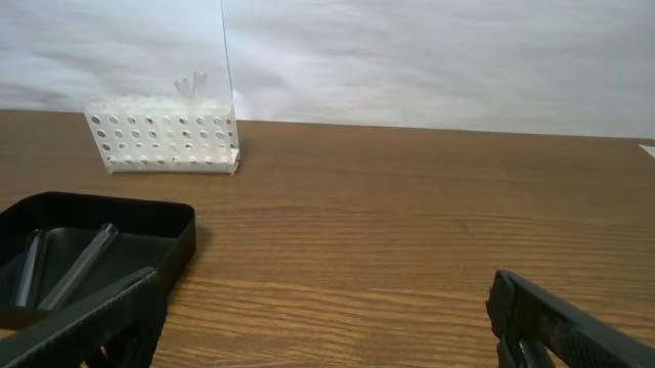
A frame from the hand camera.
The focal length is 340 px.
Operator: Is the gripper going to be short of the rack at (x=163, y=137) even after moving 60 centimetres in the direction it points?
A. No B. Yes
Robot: A
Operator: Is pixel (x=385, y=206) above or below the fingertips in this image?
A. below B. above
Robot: B
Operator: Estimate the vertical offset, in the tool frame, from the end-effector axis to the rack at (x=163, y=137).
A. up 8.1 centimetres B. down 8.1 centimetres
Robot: B
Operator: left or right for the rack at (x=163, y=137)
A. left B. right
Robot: A
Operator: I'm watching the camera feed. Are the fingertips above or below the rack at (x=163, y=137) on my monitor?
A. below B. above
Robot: A
